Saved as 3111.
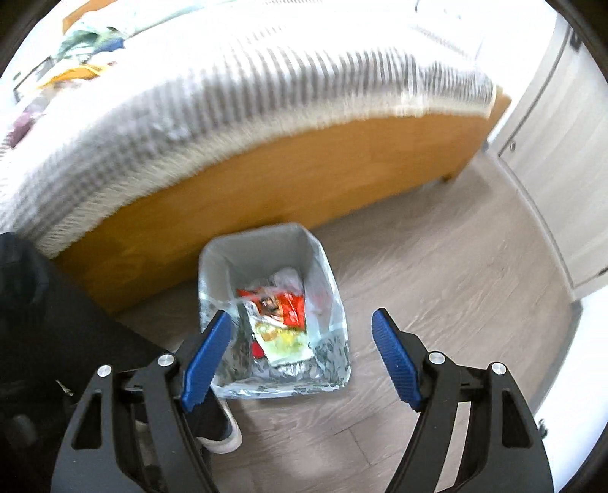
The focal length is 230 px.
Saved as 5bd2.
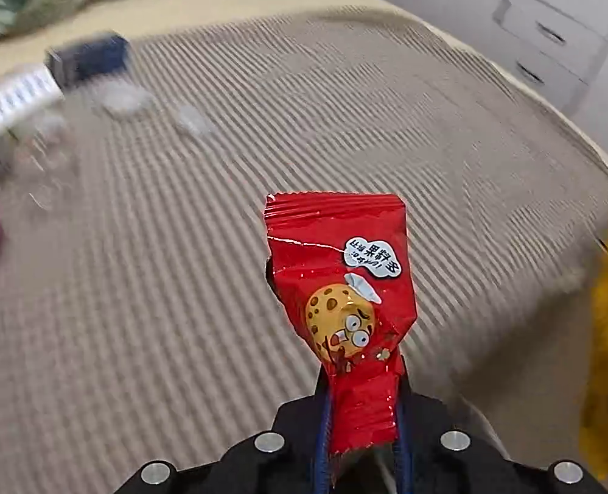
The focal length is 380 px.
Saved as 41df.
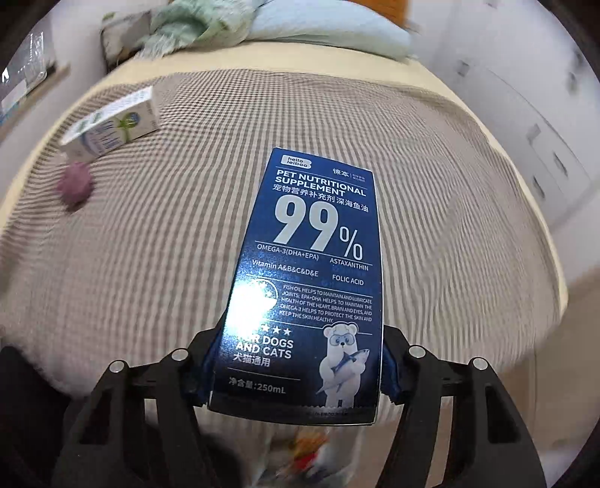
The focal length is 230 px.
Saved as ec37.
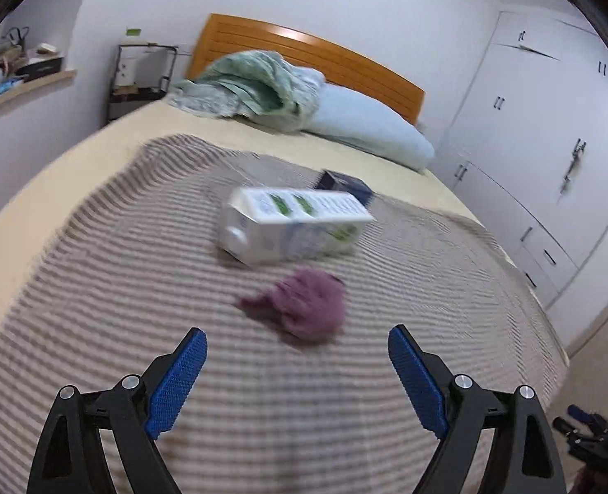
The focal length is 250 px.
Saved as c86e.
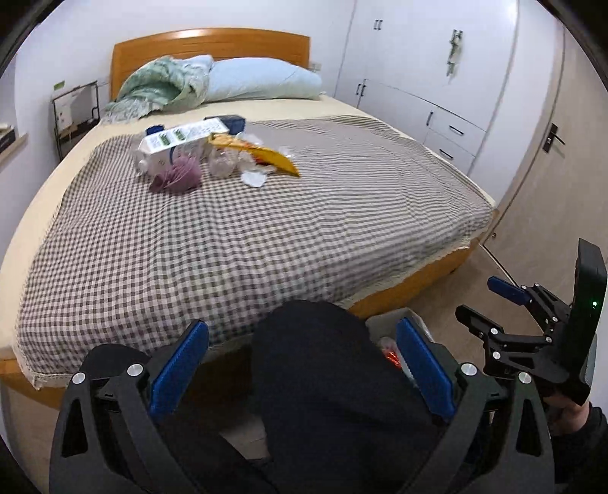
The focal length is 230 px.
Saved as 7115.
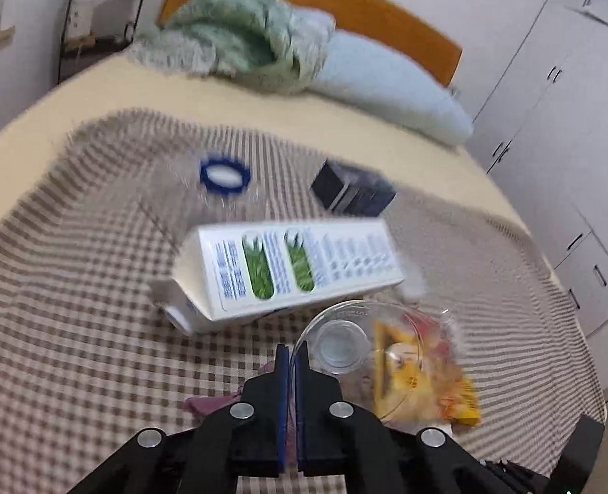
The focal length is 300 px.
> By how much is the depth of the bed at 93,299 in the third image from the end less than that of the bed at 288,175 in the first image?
0.142 meters
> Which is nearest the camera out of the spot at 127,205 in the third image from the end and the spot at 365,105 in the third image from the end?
the spot at 127,205 in the third image from the end
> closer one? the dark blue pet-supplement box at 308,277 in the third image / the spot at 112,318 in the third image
the dark blue pet-supplement box at 308,277 in the third image
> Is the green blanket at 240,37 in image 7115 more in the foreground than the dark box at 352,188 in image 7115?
no
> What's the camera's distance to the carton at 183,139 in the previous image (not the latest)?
about 0.412 meters
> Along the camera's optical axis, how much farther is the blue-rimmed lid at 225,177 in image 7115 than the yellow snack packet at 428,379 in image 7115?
about 0.069 meters
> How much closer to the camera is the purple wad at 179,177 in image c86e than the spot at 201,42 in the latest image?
0.302 meters
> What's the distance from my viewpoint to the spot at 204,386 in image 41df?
about 0.061 meters
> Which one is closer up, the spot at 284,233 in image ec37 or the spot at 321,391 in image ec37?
the spot at 321,391 in image ec37
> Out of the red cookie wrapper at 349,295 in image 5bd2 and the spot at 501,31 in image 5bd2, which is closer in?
the red cookie wrapper at 349,295 in image 5bd2
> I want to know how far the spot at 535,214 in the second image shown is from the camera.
about 0.425 meters
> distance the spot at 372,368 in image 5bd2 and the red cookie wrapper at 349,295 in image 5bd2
about 0.021 meters
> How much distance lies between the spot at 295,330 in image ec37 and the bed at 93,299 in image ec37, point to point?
about 0.201 meters
